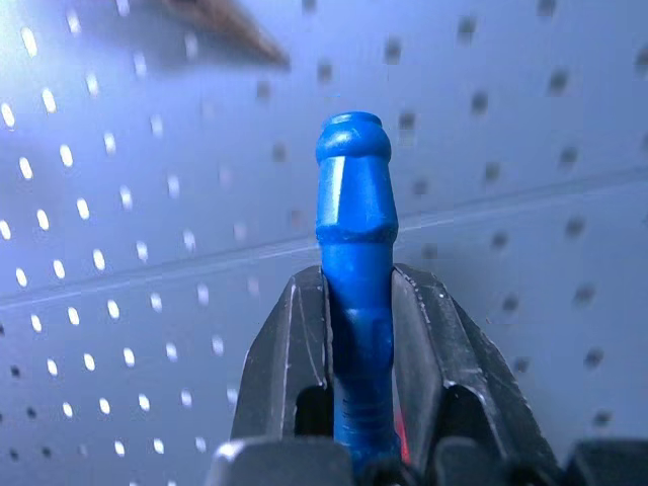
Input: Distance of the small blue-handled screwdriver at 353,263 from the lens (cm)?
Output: Approximately 8.9 centimetres.
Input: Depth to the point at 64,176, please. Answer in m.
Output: About 0.155 metres.
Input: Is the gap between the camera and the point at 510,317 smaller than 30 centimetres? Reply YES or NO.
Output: YES
